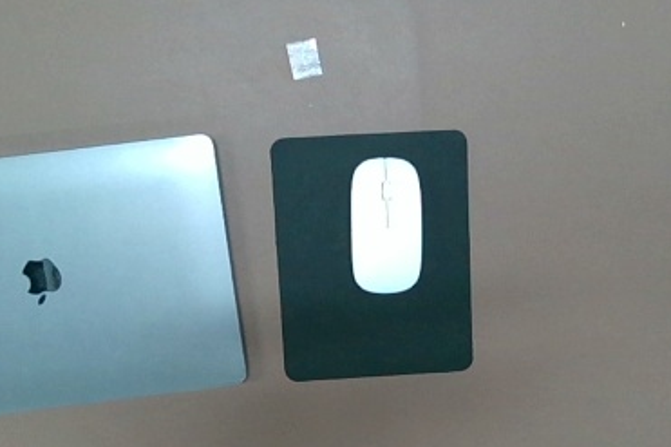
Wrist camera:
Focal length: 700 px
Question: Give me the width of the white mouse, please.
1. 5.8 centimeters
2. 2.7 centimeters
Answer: 1

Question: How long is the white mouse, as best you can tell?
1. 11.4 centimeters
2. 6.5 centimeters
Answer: 1

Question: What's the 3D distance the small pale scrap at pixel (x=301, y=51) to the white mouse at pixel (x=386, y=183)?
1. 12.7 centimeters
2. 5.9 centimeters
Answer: 1

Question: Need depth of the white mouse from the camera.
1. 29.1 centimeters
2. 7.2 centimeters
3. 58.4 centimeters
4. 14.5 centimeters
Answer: 3

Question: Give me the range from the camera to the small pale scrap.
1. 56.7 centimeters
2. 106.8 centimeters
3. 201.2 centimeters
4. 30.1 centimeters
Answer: 1

